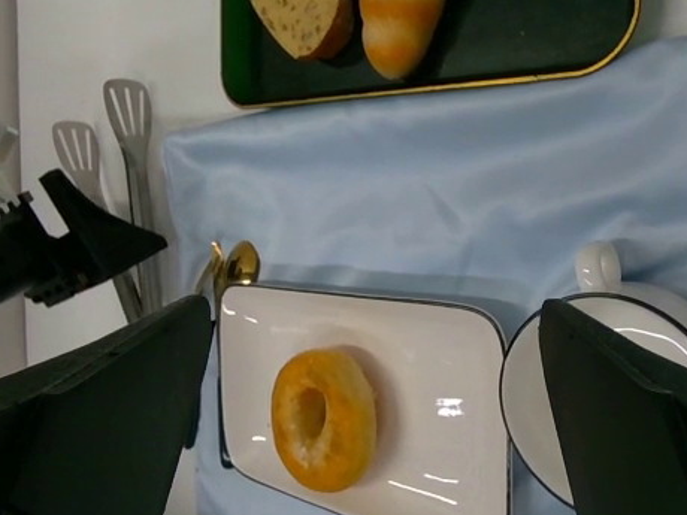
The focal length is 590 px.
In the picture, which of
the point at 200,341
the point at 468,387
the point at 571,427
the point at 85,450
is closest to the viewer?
the point at 85,450

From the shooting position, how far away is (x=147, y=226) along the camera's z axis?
0.590 meters

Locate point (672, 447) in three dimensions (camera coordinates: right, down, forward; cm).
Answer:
(4.4, 2.6, 7.6)

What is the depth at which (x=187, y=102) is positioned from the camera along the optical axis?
530 millimetres

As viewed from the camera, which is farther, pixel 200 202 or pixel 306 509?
pixel 200 202

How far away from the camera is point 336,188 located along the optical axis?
41.2 cm

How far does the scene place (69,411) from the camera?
0.298 ft

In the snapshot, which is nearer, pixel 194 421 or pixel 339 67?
pixel 339 67

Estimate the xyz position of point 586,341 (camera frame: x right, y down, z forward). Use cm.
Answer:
(4.7, 1.6, 11.1)

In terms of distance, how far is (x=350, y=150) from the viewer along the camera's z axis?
39.6 cm

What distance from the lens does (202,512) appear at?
564 mm

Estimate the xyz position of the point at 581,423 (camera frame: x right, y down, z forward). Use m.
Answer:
(0.047, 0.033, 0.114)

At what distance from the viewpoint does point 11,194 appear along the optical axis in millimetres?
497

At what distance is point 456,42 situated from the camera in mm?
342

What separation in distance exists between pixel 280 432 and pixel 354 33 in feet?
0.909

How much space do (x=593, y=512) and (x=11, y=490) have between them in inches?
3.76

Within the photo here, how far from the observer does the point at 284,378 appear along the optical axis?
0.409 m

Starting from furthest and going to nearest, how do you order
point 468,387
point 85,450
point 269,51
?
point 269,51, point 468,387, point 85,450

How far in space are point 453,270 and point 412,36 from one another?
142 mm

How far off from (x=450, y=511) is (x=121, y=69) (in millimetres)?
511

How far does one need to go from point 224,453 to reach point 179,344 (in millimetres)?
420

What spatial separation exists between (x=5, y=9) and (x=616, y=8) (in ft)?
2.501

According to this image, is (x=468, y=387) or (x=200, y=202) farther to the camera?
(x=200, y=202)
